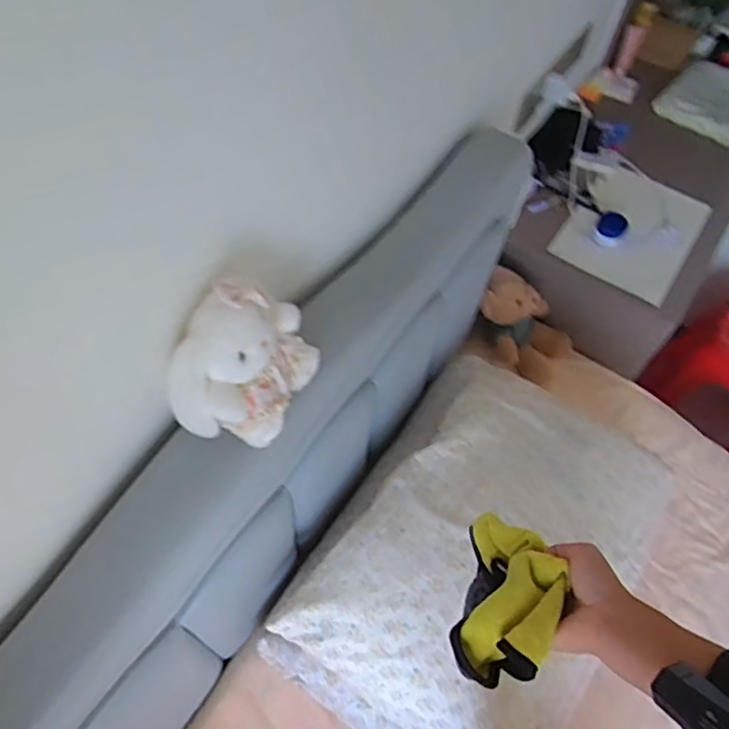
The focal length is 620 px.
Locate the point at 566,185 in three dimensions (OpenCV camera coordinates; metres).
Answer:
(0.433, -0.382, 1.344)

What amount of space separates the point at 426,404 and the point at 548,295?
0.400 metres

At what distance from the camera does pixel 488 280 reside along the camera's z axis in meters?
1.245

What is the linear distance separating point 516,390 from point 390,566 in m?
0.412

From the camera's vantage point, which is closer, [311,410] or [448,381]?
[311,410]

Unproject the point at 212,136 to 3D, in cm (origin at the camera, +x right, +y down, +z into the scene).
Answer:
(-25.3, -37.5, 102.7)

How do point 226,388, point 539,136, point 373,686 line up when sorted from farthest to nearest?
point 539,136 > point 373,686 > point 226,388

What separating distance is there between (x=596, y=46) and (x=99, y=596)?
147.9cm

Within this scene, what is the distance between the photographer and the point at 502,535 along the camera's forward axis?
0.568 metres

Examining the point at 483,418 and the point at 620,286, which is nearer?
the point at 483,418

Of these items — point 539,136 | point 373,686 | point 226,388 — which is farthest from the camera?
point 539,136

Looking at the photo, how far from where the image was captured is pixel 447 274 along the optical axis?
3.348 ft

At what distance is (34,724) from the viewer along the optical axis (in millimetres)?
619

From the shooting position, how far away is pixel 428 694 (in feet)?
2.765

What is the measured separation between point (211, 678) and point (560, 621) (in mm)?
736

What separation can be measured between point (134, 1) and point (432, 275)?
2.092 ft

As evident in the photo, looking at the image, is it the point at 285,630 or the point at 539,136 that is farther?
the point at 539,136

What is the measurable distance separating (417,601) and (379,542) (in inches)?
3.86

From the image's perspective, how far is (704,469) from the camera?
4.345 feet

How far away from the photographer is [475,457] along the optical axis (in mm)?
1002

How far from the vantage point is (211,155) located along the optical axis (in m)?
1.026

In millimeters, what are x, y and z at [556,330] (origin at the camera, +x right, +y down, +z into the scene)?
(429, -74, 1394)

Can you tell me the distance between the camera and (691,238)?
1.317 meters
